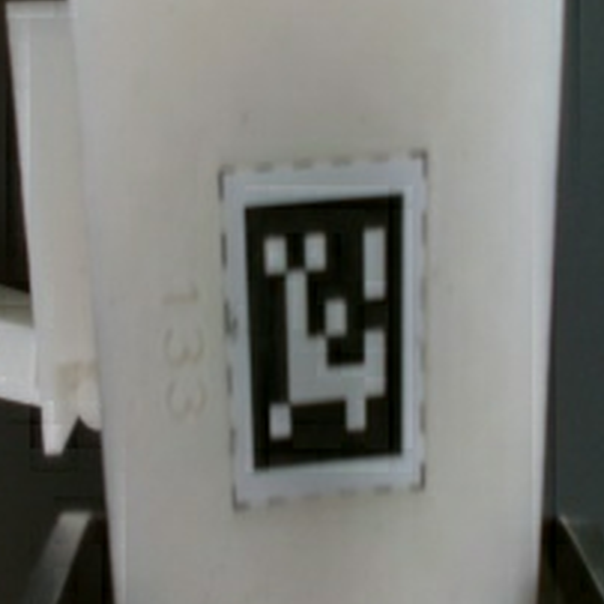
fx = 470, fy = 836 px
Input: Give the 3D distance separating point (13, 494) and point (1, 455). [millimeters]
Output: 13 millimeters
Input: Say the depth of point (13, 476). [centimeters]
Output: 24.4 centimeters
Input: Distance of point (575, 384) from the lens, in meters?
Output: 0.285 meters
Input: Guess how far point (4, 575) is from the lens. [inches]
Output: 9.9 inches
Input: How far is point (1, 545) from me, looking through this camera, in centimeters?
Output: 24.8 centimeters
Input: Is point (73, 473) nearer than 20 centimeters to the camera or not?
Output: No
